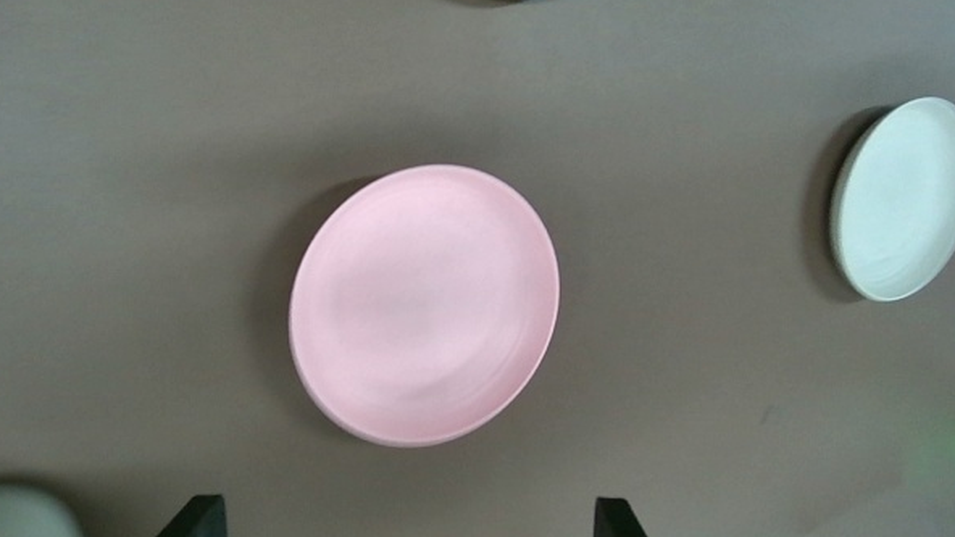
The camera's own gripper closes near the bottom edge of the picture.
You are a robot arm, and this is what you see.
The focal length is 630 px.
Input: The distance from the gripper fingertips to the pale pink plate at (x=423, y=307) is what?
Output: 29.4 centimeters.
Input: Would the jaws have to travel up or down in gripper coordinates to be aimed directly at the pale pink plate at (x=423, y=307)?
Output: Up.
